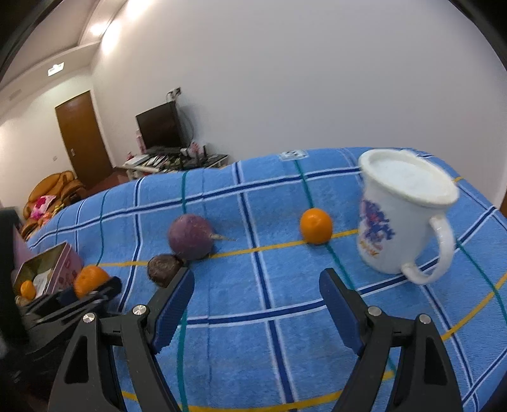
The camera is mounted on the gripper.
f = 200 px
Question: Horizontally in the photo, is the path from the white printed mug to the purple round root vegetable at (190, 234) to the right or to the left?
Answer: Left

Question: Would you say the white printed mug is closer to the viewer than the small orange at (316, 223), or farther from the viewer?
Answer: Closer

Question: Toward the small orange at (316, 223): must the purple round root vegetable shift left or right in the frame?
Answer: Right

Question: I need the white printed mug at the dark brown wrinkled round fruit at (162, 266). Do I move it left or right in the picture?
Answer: Left

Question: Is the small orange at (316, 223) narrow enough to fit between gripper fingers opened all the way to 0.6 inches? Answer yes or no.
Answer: No

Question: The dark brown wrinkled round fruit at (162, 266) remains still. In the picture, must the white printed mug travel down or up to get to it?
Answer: Down

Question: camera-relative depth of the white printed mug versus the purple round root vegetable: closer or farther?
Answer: Closer

